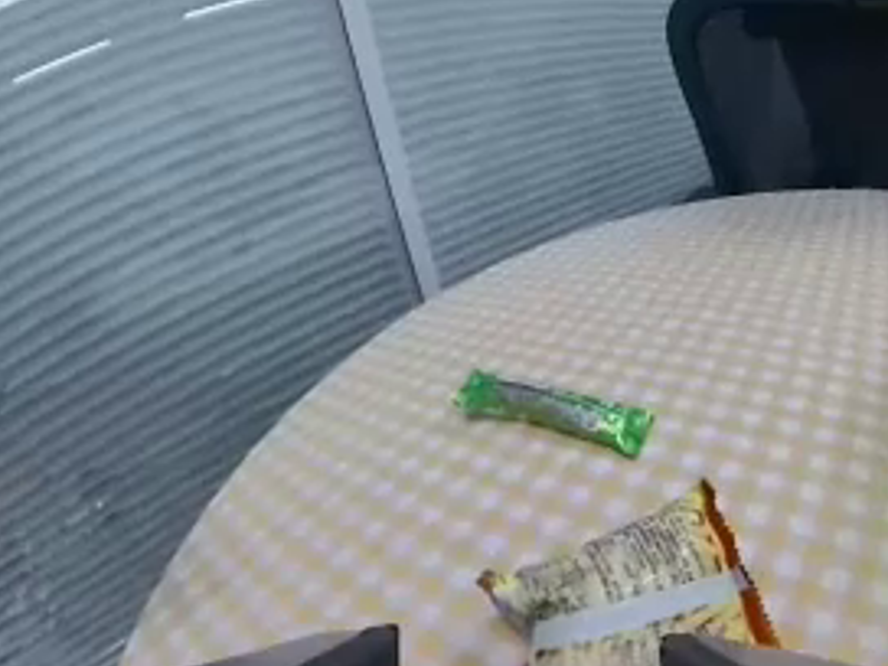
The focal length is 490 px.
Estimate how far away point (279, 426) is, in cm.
34.1
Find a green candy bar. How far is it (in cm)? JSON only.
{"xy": [615, 426], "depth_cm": 25.4}
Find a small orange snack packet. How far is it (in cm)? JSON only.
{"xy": [592, 612], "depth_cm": 13.4}
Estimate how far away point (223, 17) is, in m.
0.404
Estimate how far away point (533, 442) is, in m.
0.272
